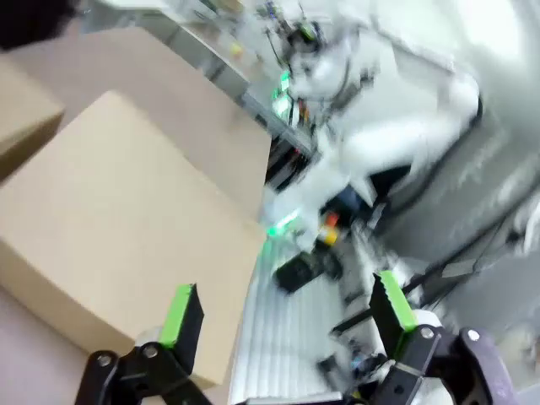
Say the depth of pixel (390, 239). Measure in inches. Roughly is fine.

133 inches

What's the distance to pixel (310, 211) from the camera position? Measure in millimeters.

914 millimeters

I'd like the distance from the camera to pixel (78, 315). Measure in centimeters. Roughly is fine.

19 centimeters

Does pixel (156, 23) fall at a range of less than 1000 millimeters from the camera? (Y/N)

N

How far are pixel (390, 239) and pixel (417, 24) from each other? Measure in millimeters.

2402 millimeters

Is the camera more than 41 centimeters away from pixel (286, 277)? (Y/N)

Y

